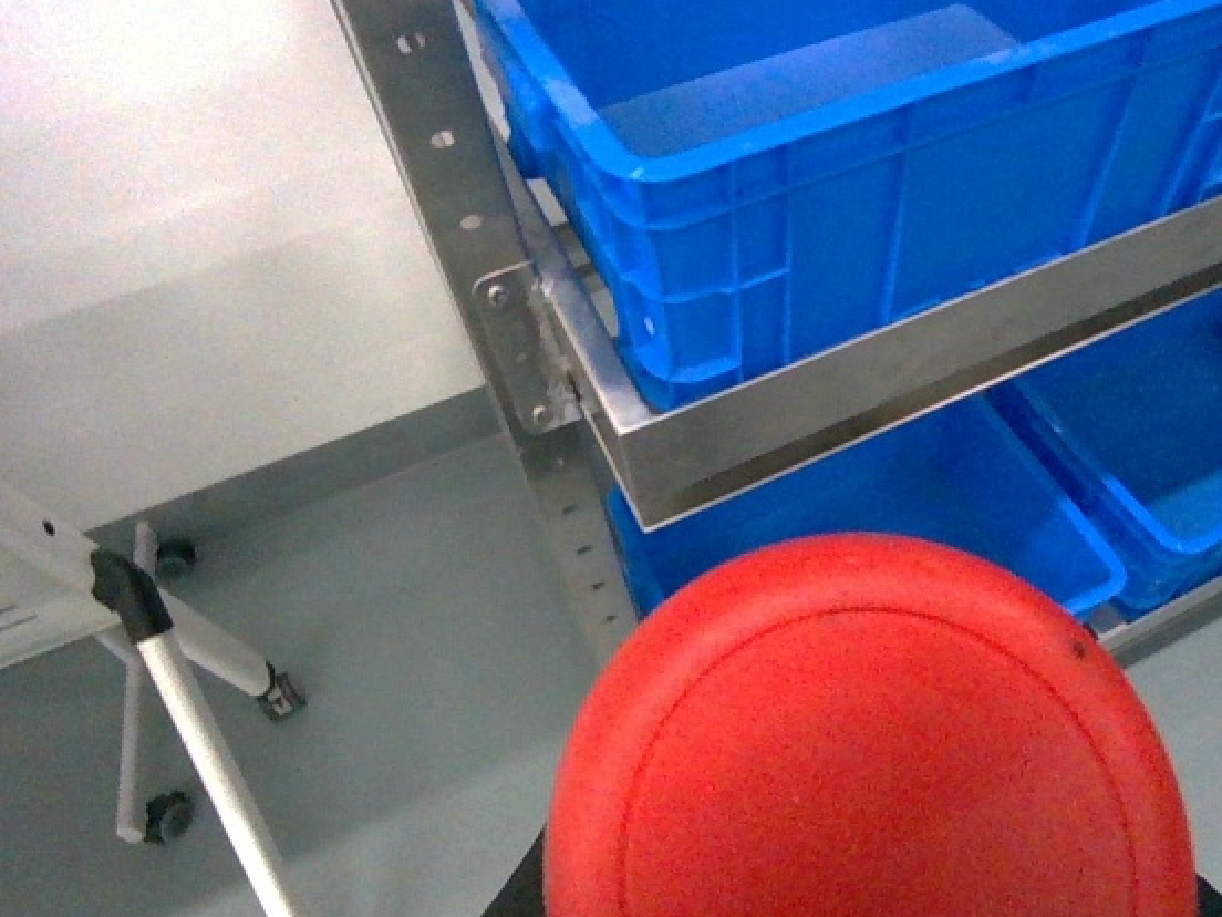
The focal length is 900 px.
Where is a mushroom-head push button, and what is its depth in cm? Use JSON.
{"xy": [868, 767], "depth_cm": 7.5}
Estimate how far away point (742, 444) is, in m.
0.522
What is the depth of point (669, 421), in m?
0.479
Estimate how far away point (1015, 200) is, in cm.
48.6
